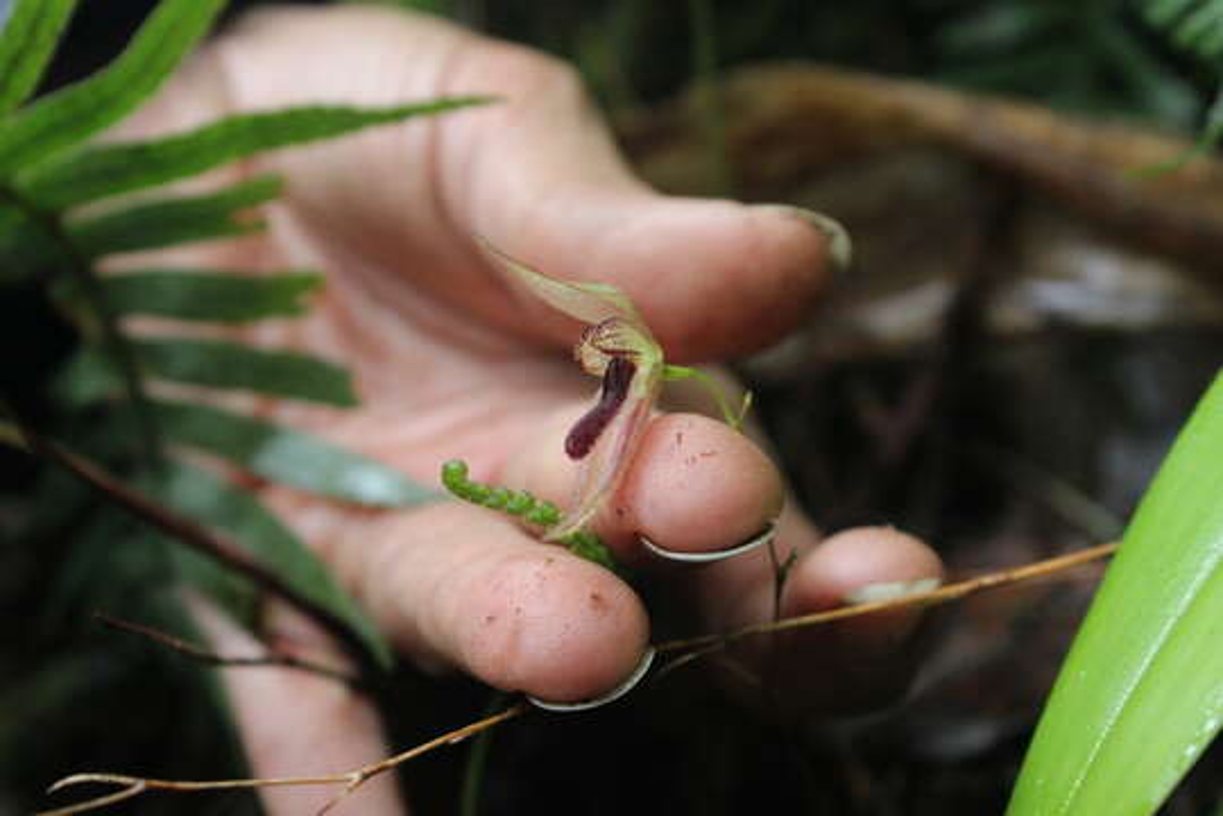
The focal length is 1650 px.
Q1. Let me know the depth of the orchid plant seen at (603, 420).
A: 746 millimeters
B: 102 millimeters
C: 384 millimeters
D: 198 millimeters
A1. D

